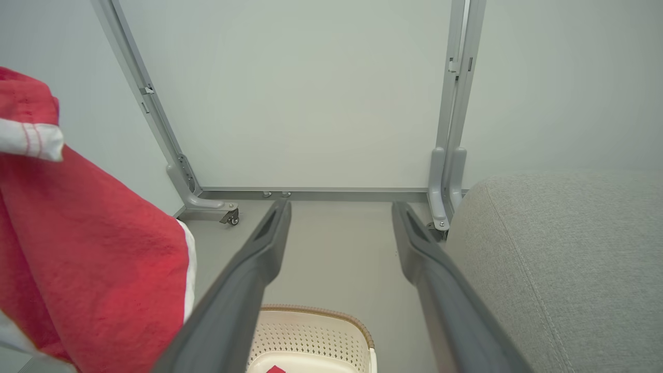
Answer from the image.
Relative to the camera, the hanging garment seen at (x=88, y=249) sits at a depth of 0.171 meters.
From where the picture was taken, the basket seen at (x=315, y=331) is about 0.505 meters away.
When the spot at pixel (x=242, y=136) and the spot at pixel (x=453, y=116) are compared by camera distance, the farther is the spot at pixel (x=242, y=136).
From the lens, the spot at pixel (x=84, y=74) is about 0.616 meters away.
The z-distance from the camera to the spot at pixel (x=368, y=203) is 0.984 meters.
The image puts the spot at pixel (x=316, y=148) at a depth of 0.891 meters.
